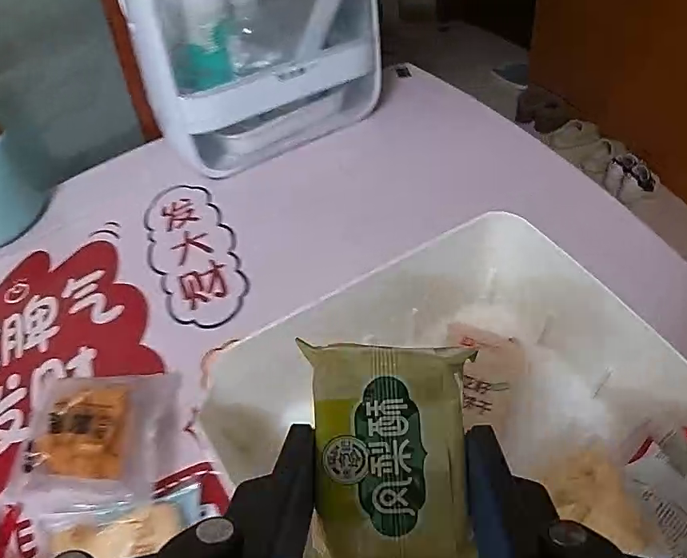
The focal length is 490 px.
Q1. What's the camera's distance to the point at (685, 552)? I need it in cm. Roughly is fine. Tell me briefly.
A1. 18 centimetres from the camera.

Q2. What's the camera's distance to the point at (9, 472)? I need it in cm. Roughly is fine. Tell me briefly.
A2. 31 centimetres from the camera.

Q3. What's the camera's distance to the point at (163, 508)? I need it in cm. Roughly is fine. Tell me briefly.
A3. 26 centimetres from the camera.

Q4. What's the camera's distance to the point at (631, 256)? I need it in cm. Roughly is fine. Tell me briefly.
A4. 40 centimetres from the camera.

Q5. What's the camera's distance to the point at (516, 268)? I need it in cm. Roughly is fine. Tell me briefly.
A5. 33 centimetres from the camera.

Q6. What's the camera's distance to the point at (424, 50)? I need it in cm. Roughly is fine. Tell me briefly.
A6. 250 centimetres from the camera.

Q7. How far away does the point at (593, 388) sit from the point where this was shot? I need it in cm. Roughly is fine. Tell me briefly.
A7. About 30 centimetres from the camera.

